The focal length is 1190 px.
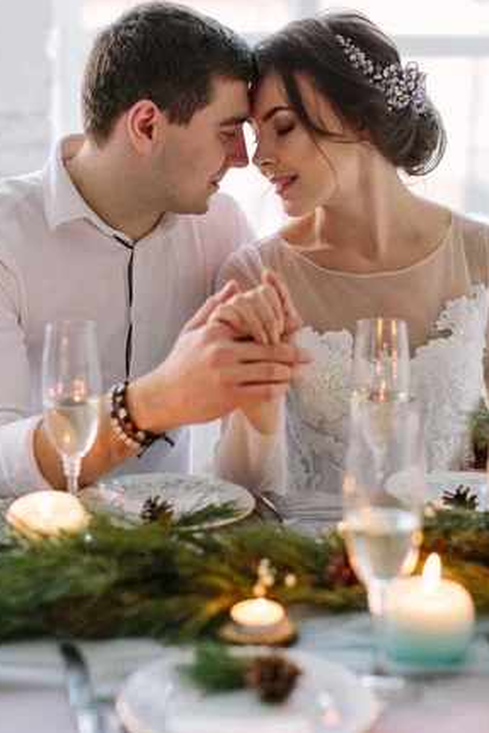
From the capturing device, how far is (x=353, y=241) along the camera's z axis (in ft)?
7.50

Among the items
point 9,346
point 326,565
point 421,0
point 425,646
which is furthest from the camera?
point 421,0

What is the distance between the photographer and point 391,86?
2.13 m

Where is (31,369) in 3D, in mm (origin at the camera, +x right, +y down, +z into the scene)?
(-384, 5, 2132)

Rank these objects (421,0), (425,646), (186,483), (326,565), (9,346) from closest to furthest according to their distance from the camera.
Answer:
(425,646) → (326,565) → (186,483) → (9,346) → (421,0)

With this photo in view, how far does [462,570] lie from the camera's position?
3.94 feet

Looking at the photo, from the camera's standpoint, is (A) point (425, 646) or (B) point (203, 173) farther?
(B) point (203, 173)

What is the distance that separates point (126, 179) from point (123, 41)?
0.24 meters

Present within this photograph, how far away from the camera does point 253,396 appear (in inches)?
63.2

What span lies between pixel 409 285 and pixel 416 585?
1.21 m

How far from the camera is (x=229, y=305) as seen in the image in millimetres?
1584

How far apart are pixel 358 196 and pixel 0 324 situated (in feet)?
2.40

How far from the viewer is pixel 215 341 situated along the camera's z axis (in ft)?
5.20

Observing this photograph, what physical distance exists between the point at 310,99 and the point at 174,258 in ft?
1.25

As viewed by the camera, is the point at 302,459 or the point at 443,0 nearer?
the point at 302,459

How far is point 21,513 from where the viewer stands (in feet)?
4.28

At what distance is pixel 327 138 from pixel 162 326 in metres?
0.45

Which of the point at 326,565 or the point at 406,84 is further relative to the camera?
the point at 406,84

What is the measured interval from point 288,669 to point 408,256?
1398mm

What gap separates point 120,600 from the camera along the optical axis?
1.14 meters

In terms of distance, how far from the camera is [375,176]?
224 cm

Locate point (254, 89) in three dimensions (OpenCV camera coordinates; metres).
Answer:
(0.02, -0.50, 2.12)

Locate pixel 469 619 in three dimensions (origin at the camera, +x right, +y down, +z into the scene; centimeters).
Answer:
(20, 22, 105)
